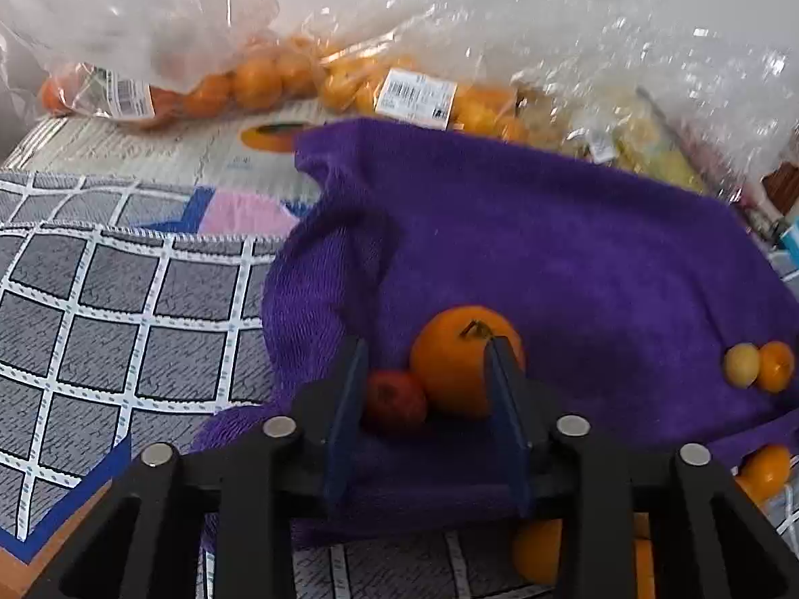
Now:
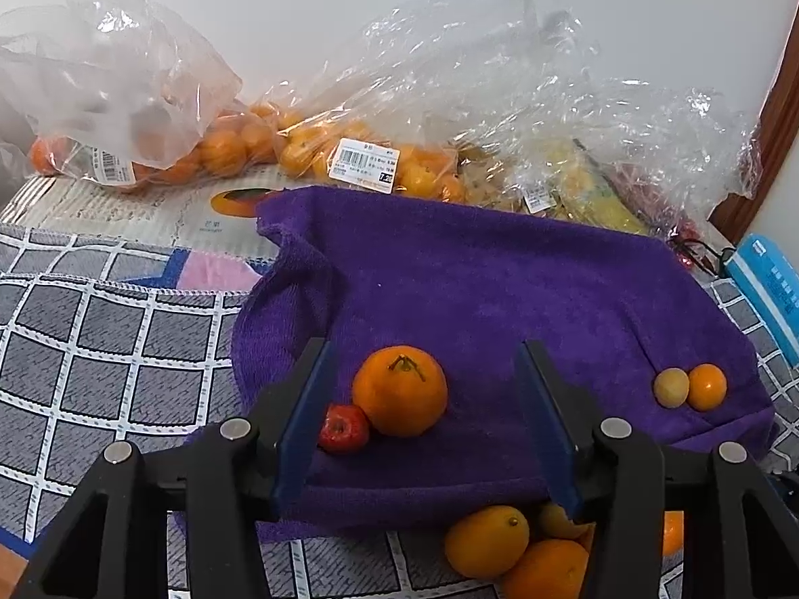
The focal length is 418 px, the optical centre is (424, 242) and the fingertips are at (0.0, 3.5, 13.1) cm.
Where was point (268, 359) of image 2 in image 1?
[309, 321]
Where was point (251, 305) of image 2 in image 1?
[288, 254]
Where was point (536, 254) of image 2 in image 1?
[603, 208]
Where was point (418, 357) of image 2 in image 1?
[493, 321]
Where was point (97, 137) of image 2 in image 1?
[109, 60]
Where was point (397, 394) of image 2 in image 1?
[467, 366]
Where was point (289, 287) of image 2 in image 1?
[335, 232]
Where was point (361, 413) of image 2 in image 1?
[419, 384]
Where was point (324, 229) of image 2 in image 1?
[373, 166]
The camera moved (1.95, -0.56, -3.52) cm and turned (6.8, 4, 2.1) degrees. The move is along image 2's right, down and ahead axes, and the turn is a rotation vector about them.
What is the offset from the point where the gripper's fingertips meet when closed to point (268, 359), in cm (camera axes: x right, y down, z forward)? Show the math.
Same point in image 1: (309, 321)
Lens distortion: too large to triangulate
Estimated depth ≈ 16.3 cm
Right of the camera ≈ -6.6 cm
Down from the camera ≈ 5.0 cm
From the fingertips = (right, down, depth) − fingertips = (-6.6, 5.0, 16.3) − (0.0, 3.5, 13.1) = (-6.6, 1.5, 3.2) cm
Is that point where the fingertips would close? no
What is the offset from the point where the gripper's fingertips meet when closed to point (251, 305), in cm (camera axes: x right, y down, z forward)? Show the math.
Same point in image 1: (288, 254)
Lens distortion: small
With the camera's turn undone = (288, 254) rotated by (-6.8, -4, -2.1) degrees = (255, 311)
Shift in y = 311 − 305 = 6 px, too small to triangulate
Estimated depth ≈ 18.1 cm
Right of the camera ≈ -8.0 cm
Down from the camera ≈ 2.9 cm
From the fingertips = (right, down, depth) − fingertips = (-8.0, 2.9, 18.1) − (0.0, 3.5, 13.1) = (-8.0, -0.6, 5.0) cm
Is that point where the fingertips would close? no
